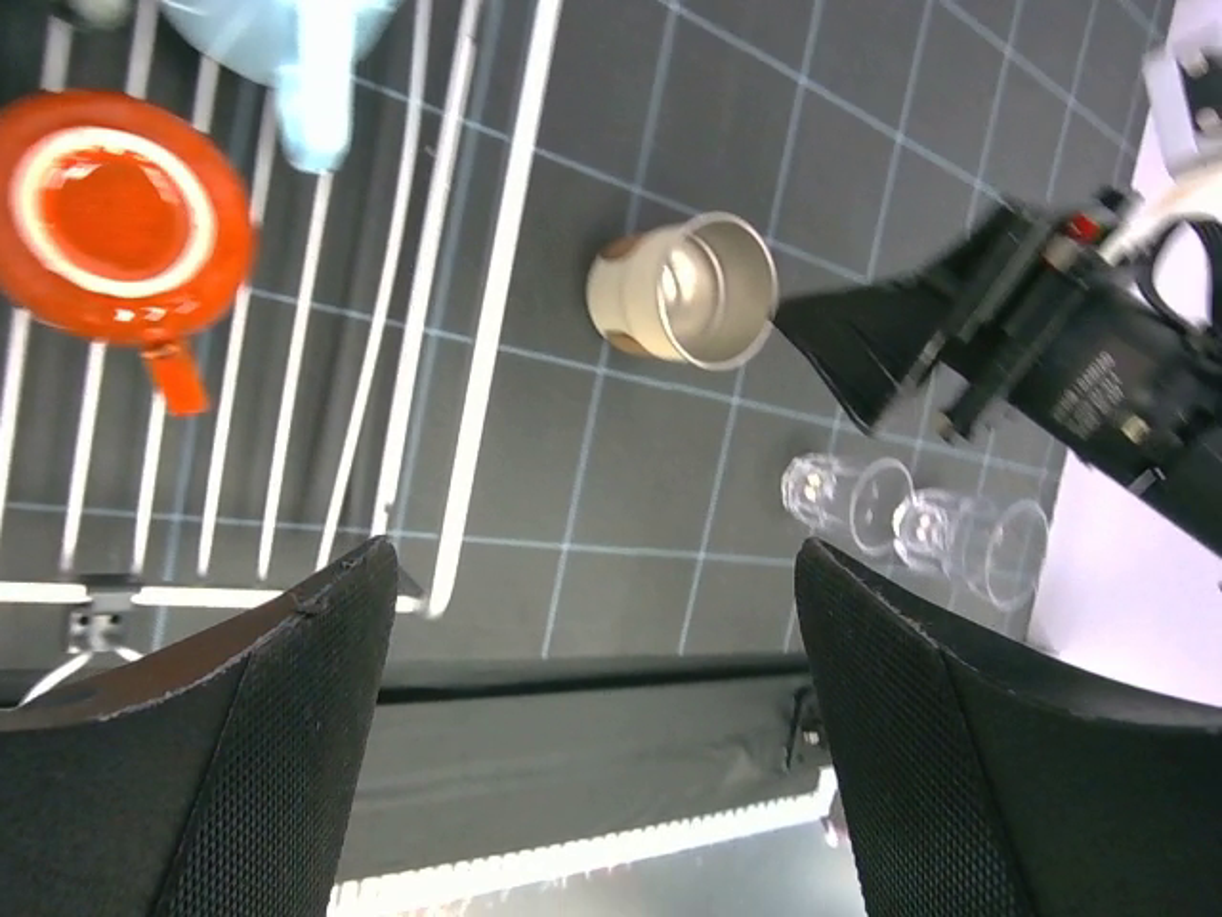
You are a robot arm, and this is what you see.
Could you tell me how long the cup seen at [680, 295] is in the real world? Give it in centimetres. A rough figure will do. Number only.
11
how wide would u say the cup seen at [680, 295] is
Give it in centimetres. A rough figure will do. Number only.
7
